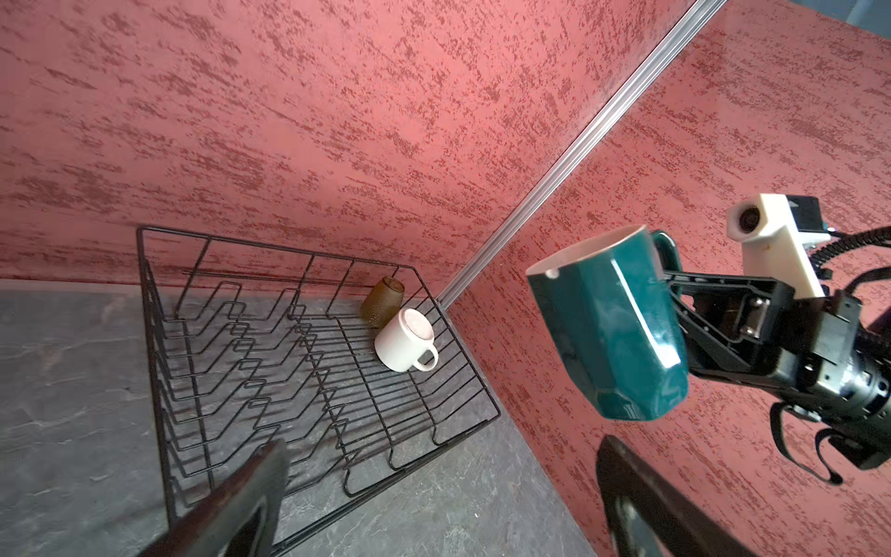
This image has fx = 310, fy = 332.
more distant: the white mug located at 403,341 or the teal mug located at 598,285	the white mug
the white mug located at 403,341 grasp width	11 cm
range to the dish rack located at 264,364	45 cm
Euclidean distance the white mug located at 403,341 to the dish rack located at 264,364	21 cm
